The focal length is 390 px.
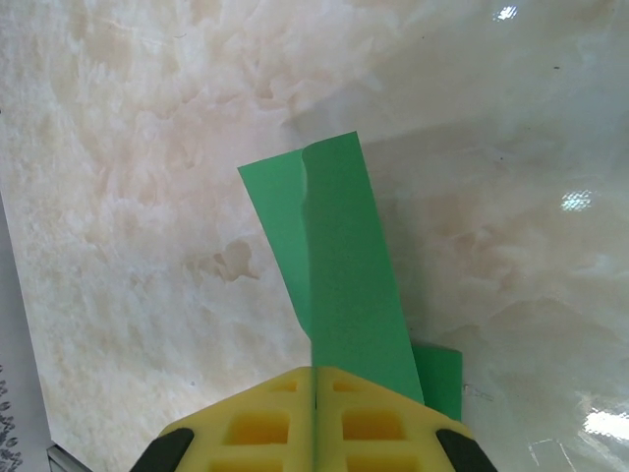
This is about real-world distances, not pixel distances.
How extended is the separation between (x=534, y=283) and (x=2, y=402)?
29.18 inches

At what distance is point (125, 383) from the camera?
15.65 inches

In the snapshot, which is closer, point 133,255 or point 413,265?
point 413,265

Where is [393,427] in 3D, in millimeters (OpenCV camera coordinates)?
(14, 34, 69)

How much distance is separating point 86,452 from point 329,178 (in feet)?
1.84

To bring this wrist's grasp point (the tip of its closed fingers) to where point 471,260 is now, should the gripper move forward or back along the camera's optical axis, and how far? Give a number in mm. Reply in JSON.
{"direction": "forward", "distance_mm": 73}

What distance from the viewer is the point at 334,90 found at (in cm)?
19.4

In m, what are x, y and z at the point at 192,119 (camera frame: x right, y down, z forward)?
(-0.084, -0.083, 0.265)

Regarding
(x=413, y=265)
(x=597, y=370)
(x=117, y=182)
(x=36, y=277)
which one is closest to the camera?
(x=597, y=370)

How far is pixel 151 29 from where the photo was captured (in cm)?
27.7

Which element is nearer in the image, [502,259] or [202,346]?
[502,259]

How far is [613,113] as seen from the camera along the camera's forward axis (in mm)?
130

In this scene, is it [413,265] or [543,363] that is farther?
[413,265]

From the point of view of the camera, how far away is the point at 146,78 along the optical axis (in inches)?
11.42

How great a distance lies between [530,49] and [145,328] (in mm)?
349

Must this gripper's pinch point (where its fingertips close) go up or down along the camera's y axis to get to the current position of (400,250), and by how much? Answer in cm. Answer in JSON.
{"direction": "up", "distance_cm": 3.0}

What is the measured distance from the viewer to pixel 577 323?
0.477ft

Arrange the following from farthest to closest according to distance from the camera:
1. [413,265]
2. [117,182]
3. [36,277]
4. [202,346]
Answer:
1. [36,277]
2. [117,182]
3. [202,346]
4. [413,265]

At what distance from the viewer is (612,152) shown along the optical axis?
5.18 inches

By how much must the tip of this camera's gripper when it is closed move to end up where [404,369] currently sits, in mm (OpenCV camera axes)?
(35, 15, 58)

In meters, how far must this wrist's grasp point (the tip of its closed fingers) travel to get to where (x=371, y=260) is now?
0.07

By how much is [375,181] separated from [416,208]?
2.4cm

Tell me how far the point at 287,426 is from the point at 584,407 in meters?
0.14

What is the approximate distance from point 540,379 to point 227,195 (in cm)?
19.9

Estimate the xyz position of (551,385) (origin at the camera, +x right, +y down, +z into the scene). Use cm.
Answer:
(9.5, 5.9, 15.4)

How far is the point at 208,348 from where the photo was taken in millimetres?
295

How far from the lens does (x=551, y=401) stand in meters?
0.15
